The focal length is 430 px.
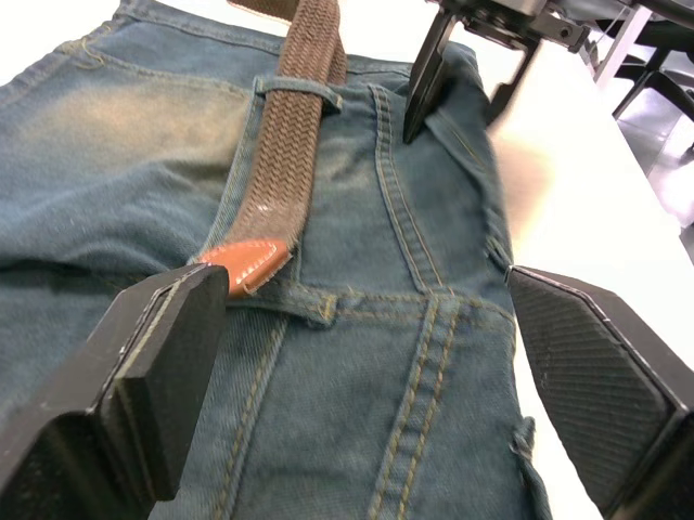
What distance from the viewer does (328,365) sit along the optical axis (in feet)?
0.55

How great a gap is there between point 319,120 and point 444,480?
0.20m

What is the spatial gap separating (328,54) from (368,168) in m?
0.09

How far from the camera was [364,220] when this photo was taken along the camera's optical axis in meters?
0.22

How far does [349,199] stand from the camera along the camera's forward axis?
0.23 m

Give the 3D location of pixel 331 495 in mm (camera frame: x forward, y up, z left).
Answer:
(145, -81, 6)

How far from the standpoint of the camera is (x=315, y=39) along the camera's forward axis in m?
0.28

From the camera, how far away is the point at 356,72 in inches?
11.18

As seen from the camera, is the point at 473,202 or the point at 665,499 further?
the point at 473,202

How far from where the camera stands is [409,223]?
0.22 meters

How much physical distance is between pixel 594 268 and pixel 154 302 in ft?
0.79

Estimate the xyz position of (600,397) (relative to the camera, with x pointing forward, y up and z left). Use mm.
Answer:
(68, -22, -41)

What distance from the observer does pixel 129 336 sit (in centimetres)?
6.3

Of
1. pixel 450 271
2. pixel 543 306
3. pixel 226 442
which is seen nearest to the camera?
pixel 543 306

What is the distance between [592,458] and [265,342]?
122 millimetres

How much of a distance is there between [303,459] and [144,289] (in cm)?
10.3

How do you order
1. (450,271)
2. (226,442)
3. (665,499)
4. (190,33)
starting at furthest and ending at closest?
(190,33), (450,271), (226,442), (665,499)

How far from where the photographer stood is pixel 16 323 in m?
0.15

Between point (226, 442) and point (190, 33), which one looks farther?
point (190, 33)

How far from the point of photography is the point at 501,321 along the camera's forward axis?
18.5 centimetres

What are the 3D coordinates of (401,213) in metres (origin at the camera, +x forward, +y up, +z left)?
(0.226, 0.024, -0.028)

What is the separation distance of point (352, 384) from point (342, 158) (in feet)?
0.43
